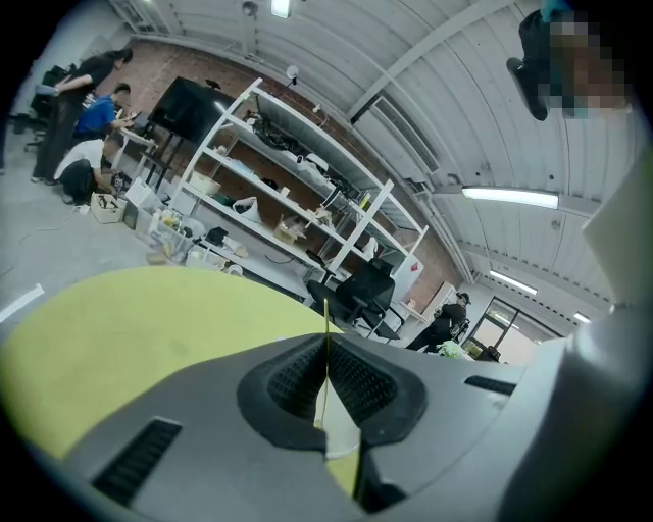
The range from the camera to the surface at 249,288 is 0.37 m.
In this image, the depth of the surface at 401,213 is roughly 2.22 m.
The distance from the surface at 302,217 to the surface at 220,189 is 1.32 m.
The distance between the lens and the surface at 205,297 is 0.25 m.
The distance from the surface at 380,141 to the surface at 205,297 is 2.89 m.
